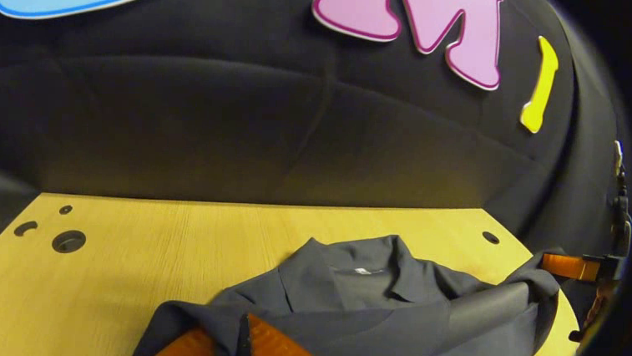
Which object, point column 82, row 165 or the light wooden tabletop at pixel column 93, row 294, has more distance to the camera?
point column 82, row 165
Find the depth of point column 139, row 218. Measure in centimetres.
approximately 33.3 centimetres
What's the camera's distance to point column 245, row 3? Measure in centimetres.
approximately 22.7 centimetres
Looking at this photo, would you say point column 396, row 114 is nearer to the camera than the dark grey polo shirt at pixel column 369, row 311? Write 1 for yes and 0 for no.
0
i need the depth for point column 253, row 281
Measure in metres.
approximately 0.285 metres
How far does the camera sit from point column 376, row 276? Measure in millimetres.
approximately 345 millimetres
